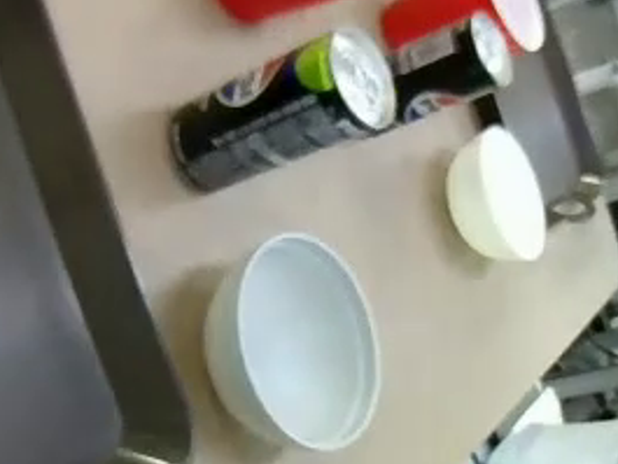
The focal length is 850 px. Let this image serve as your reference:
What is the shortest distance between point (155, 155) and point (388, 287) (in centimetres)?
21.5

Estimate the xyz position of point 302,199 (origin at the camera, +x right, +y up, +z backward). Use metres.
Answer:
(-0.004, 0.021, -0.533)

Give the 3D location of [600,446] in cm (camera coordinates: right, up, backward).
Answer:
(34.6, -24.6, -93.6)

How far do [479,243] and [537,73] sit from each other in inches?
15.49

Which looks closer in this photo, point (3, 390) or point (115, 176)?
point (3, 390)

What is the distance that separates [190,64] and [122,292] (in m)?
0.169

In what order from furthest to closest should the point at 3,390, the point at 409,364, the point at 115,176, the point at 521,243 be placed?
the point at 521,243, the point at 409,364, the point at 115,176, the point at 3,390

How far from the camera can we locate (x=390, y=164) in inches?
25.11

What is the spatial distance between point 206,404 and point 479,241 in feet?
1.080

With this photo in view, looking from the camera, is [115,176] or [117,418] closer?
[117,418]

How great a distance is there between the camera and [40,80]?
1.199 feet

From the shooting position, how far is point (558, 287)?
0.863 metres

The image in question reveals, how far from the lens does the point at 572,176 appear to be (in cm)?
99.6

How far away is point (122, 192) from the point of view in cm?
41.1

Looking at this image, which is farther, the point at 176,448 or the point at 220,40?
the point at 220,40

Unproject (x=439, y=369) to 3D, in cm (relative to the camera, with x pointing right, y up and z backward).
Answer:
(9.6, -10.0, -61.2)

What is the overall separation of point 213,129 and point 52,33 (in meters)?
0.099

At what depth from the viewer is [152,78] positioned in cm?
45.3

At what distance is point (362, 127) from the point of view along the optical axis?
1.318 feet

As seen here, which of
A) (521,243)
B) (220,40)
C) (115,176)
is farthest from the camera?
(521,243)

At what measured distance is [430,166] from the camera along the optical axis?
69.0 centimetres

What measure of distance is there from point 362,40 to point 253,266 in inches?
4.83

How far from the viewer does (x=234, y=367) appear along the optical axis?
15.11 inches
